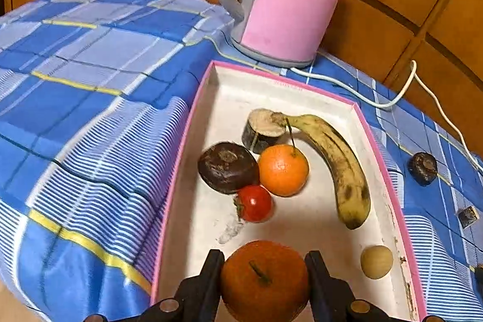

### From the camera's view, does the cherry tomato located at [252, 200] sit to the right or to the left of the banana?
left

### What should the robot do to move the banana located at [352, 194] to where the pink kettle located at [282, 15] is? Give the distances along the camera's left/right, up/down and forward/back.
left by 4.6 centimeters, up by 23.6 centimeters, forward by 8.9 centimeters

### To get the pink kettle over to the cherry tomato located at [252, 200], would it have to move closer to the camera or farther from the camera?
closer

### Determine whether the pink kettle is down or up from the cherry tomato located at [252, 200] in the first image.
up

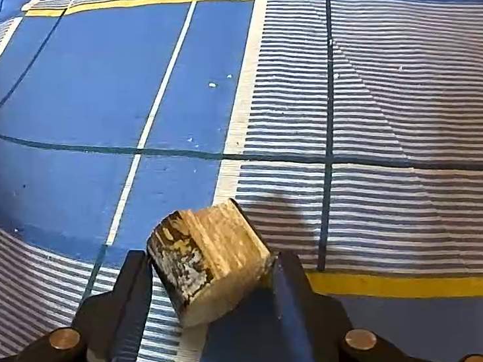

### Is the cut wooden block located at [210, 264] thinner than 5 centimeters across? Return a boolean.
true

